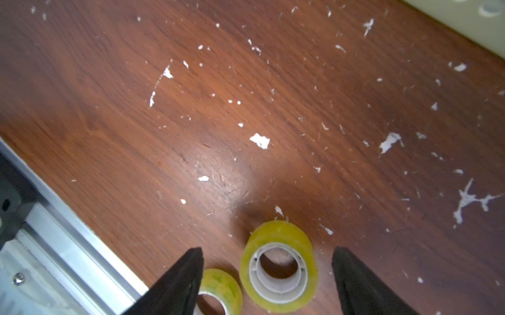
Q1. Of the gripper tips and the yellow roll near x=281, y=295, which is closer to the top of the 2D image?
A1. the gripper tips

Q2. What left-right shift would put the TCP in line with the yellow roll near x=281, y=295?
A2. 1.4 cm right

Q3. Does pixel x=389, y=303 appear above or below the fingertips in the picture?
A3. below

